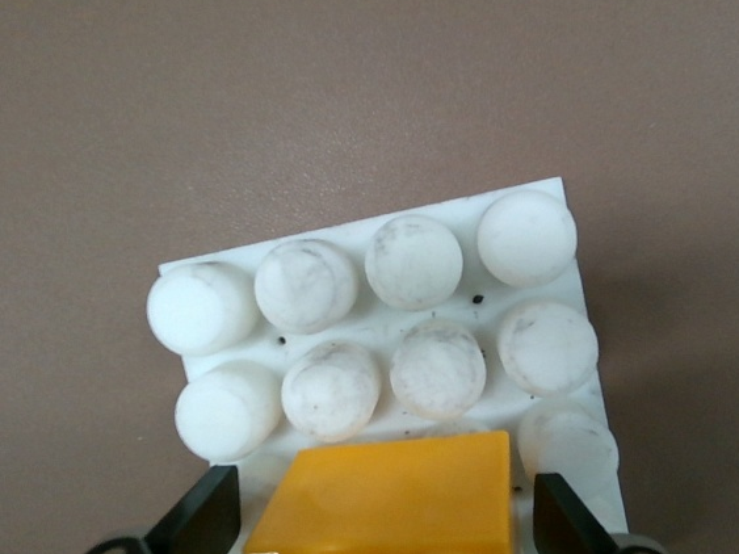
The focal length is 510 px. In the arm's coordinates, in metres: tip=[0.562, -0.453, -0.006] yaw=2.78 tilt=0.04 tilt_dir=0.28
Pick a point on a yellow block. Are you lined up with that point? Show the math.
Yellow block: at (398, 516)
Going straight down, the gripper lands at: (392, 475)
Offset right in the image ≈ 0.006 m
Offset up in the image ≈ 0.012 m (measured in the arm's xy plane; from this camera angle, the point appears below the landing spot)
Image right, in the arm's axes = (cos(yaw), sin(yaw)) = (cos(2.78), sin(2.78)) = (-0.935, 0.354)
Image up, in the arm's axes = (-sin(yaw), cos(yaw)) = (-0.354, -0.935)
Move = offset right * image right + offset up * image up = 0.006 * (-0.935, 0.354) + 0.012 * (-0.354, -0.935) = (-0.010, -0.009) m
Target = tip + move = (0.562, -0.453) + (-0.010, -0.009) = (0.552, -0.462) m
Distance to move = sqrt((-0.010)^2 + (-0.009)^2) = 0.013 m
Lined up (within 0.02 m)? 0.013 < 0.02, so yes
